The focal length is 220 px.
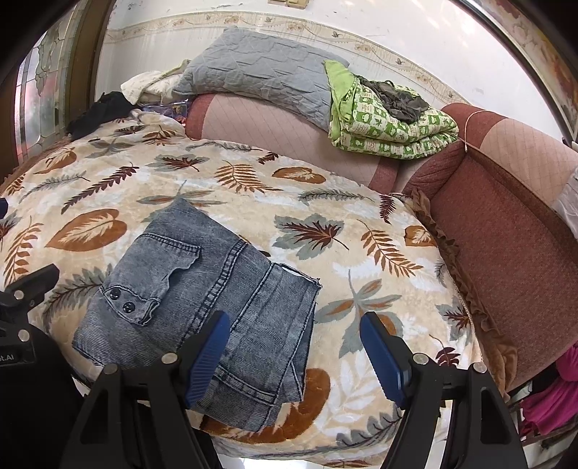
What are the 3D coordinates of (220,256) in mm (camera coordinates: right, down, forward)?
(-81, 2, 239)

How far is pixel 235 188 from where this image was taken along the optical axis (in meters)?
0.452

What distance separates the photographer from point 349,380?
9.04 inches

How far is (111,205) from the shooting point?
30.2 centimetres

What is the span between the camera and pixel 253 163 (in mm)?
577

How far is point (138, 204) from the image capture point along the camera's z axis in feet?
1.081

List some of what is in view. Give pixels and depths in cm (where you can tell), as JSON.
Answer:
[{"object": "grey pillow", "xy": [260, 69], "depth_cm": 53.0}, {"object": "red-brown armrest", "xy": [506, 231]}, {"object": "folded green patterned quilt", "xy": [390, 123], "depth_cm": 52.6}]

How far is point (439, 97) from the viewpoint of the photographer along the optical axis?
2.197 ft

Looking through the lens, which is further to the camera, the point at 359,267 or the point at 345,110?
the point at 345,110

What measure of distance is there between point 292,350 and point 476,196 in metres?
0.723

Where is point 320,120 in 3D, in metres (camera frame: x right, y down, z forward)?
(0.089, -0.425, 0.605)

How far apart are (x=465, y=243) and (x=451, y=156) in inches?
13.34

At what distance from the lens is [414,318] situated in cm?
32.7

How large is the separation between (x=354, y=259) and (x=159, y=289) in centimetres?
32.4

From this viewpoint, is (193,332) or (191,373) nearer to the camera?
(191,373)

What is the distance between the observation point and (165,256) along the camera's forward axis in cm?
23.5

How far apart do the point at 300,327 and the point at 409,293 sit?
0.842 ft

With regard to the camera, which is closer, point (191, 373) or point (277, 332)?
point (191, 373)
